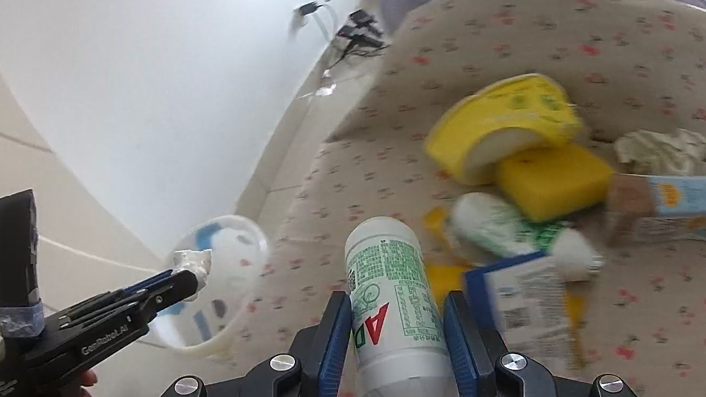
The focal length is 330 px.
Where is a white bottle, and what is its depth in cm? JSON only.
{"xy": [406, 382], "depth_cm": 8.5}
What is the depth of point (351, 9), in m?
1.696
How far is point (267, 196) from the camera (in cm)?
90.1
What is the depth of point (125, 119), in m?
0.462
